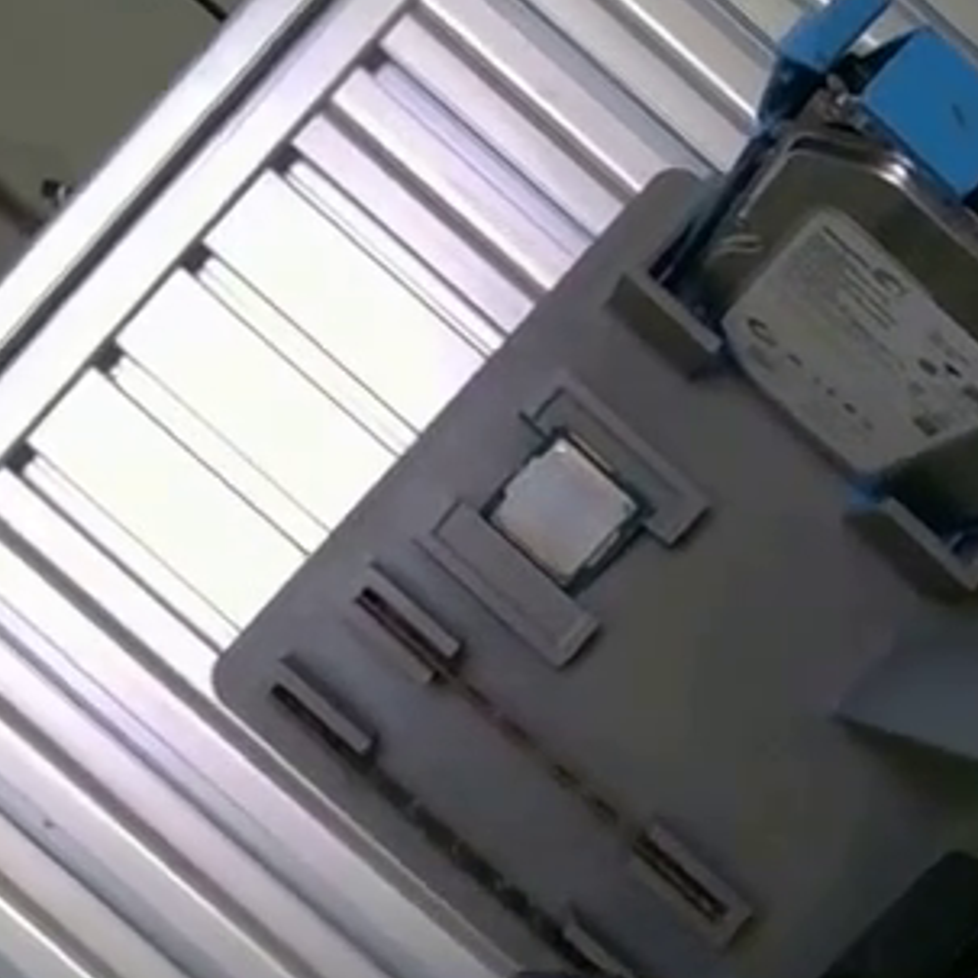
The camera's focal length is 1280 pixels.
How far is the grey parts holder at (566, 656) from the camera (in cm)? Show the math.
True size ≈ 16.6 cm
Edges: (465, 910), (842, 481)
Size in pixels = √((842 - 465)² + (910 - 481)²) = 571 px
Distance from the camera = focal length · true size / size in pixels = 1280 · 16.6 / 571 = 37.2 cm
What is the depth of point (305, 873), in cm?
37.8
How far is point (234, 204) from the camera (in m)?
0.375
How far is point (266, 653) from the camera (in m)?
0.369
